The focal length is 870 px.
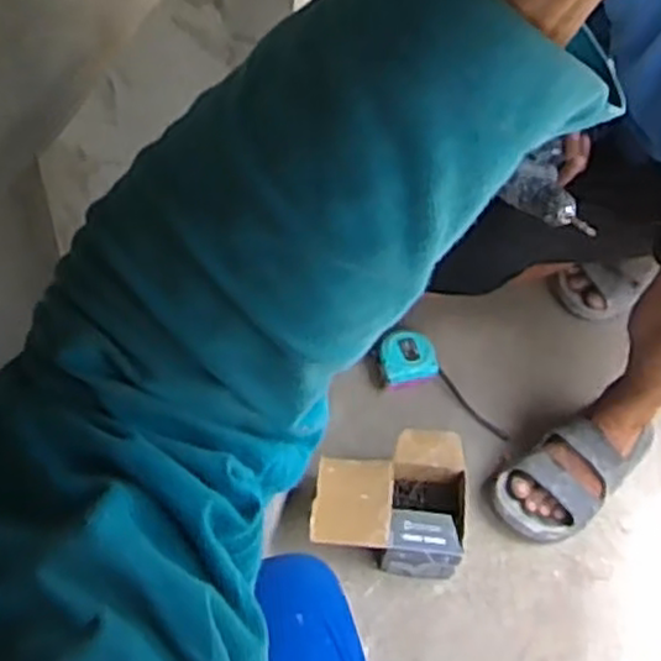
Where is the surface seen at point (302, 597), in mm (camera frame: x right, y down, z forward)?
(-26, 241, 788)

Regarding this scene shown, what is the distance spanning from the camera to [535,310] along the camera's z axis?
136.7 cm

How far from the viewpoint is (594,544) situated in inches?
44.01

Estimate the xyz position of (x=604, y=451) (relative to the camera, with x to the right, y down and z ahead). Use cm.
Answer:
(36.0, 15.9, 113.4)

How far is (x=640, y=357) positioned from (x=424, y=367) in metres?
0.33

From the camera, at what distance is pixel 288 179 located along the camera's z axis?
210 mm

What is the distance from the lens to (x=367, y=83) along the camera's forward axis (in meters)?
0.19

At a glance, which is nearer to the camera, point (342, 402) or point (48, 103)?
point (48, 103)

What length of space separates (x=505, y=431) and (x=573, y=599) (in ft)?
0.81

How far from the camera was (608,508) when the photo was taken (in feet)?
3.83

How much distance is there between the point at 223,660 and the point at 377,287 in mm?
108

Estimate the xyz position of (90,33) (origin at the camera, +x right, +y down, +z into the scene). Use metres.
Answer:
(-0.068, -0.084, 0.247)

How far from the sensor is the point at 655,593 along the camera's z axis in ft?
3.58

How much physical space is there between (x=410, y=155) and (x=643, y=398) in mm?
925

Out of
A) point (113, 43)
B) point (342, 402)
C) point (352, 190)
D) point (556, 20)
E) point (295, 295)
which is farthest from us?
point (342, 402)

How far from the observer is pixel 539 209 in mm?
1006

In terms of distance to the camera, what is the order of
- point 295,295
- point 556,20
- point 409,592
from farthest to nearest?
point 409,592 → point 295,295 → point 556,20

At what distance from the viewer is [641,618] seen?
1.06 m

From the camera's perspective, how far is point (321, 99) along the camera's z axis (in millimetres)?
196

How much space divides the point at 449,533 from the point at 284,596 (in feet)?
1.05

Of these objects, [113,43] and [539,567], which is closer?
[113,43]

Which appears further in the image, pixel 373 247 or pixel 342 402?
pixel 342 402

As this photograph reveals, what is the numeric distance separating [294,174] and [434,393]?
1035 mm
